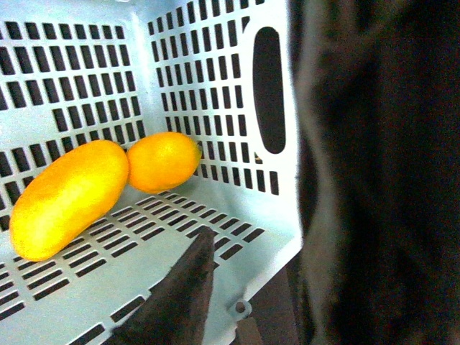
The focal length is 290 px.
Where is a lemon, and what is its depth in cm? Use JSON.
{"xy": [162, 160], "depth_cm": 29.7}
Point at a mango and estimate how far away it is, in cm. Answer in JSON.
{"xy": [65, 198], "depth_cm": 24.2}
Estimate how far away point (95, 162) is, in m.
0.27
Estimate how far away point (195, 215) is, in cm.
31.3
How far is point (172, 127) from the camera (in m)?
0.34
